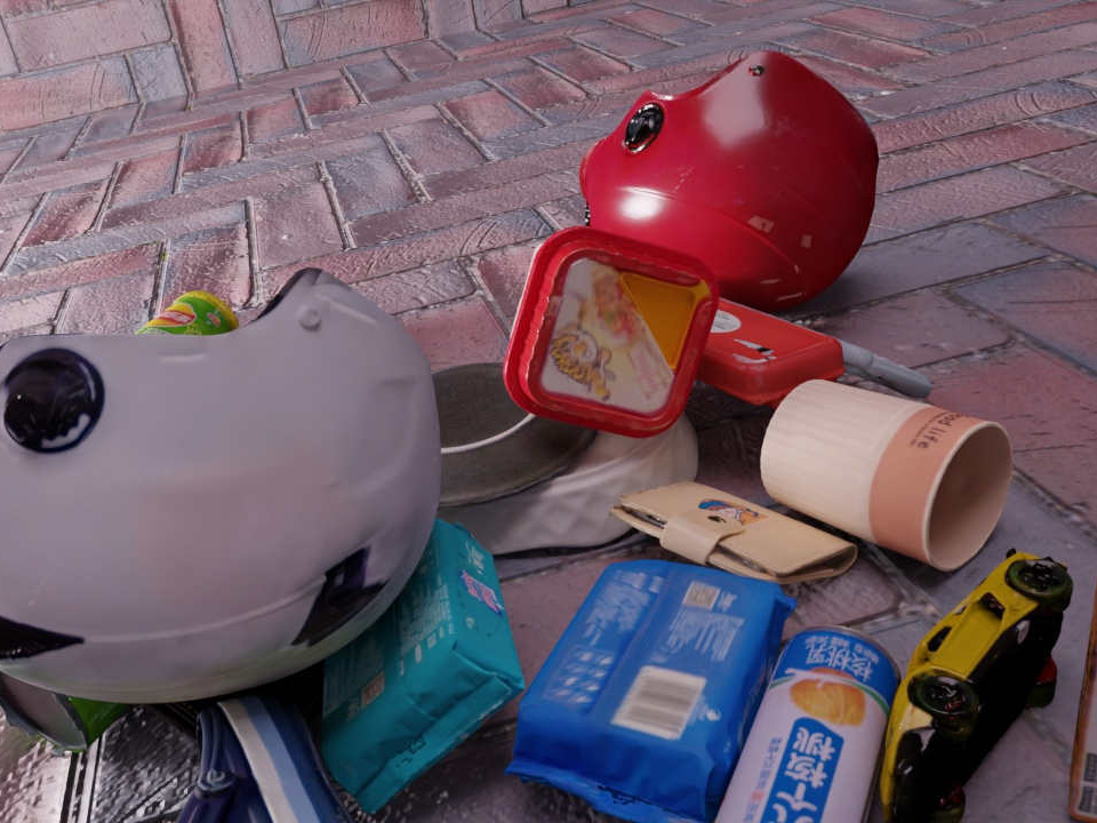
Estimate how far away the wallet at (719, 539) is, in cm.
59.1
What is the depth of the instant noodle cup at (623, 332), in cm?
66.5
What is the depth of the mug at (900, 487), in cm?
59.3
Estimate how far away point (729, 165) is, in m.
0.761
